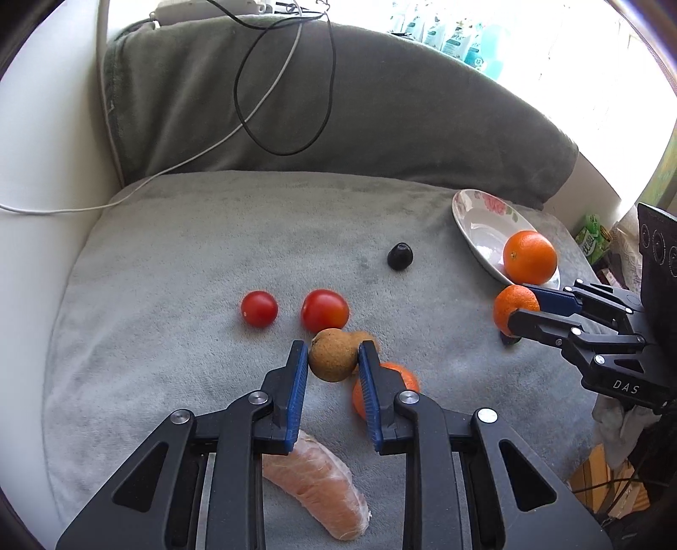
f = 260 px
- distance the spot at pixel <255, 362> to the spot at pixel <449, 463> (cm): 13.6
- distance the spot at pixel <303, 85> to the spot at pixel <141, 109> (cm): 18.8
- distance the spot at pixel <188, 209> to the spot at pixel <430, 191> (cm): 30.3
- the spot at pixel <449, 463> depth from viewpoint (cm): 4.9
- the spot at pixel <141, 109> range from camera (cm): 18.2
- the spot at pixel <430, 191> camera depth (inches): 12.9
